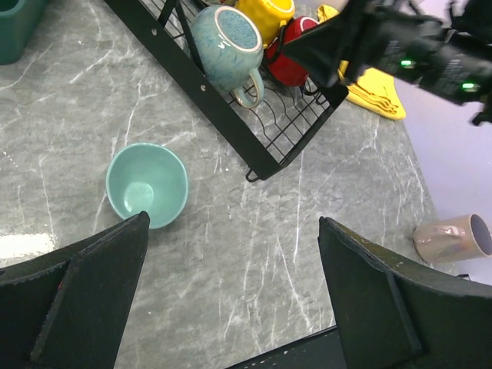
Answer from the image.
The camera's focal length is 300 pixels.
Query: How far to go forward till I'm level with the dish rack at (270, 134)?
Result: ~322 mm
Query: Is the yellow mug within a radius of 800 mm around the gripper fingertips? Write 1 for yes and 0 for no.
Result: 1
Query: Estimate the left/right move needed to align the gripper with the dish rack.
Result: Right 47 mm
